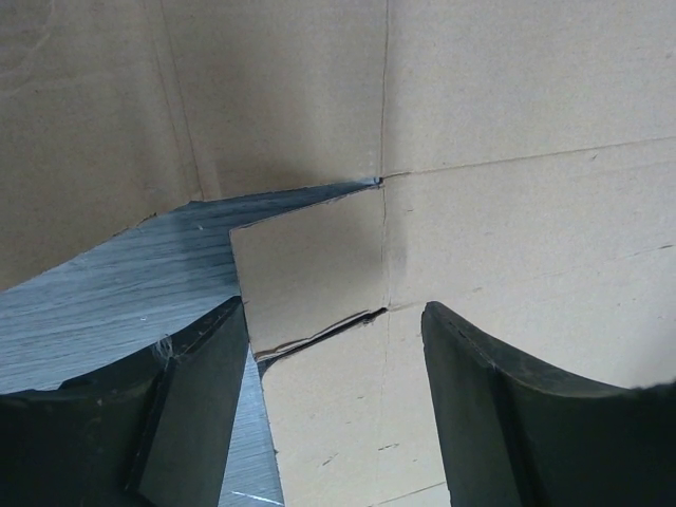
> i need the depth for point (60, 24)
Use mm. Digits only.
98
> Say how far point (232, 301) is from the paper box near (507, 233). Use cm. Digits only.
11.6
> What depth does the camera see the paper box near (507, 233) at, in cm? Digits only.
17.5
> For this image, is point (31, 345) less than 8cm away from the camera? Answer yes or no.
no
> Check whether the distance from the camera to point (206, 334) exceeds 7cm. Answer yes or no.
yes
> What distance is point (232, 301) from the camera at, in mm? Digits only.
139
